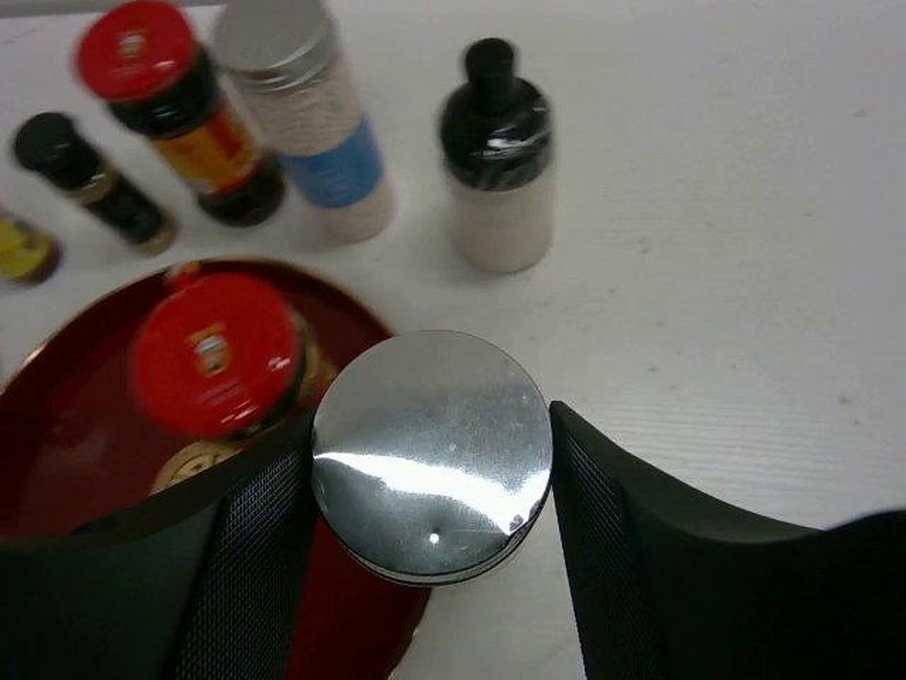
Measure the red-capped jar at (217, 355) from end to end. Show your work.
Physical span ≈ 7.1 cm
Edges: (147, 317), (304, 404)
Span in pixels = √((304 − 147)² + (404 − 317)²) = 179 px
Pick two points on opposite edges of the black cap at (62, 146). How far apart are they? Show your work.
Physical span ≈ 3.2 cm
Edges: (37, 172), (77, 132)
Span in pixels = √((77 − 37)² + (172 − 132)²) = 57 px
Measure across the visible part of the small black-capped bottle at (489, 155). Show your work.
Physical span ≈ 5.3 cm
Edges: (445, 158), (553, 153)
Span in pixels = √((553 − 445)² + (158 − 153)²) = 108 px
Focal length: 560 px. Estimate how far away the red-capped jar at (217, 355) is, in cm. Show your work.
Depth = focal length × physical span / span in pixels = 560 × 7.1 / 179 = 22.2 cm
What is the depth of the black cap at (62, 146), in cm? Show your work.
Depth = focal length × physical span / span in pixels = 560 × 3.2 / 57 = 31.4 cm
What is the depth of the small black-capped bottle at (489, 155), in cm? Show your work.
Depth = focal length × physical span / span in pixels = 560 × 5.3 / 108 = 27.5 cm
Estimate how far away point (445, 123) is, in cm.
27.2
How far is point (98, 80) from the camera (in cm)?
28.2
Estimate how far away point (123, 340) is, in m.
0.377
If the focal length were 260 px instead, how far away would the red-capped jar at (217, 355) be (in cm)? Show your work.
Depth = focal length × physical span / span in pixels = 260 × 7.1 / 179 = 10.3 cm
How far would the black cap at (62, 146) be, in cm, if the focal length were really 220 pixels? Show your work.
Depth = focal length × physical span / span in pixels = 220 × 3.2 / 57 = 12.4 cm
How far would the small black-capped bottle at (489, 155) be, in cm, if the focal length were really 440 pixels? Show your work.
Depth = focal length × physical span / span in pixels = 440 × 5.3 / 108 = 21.6 cm
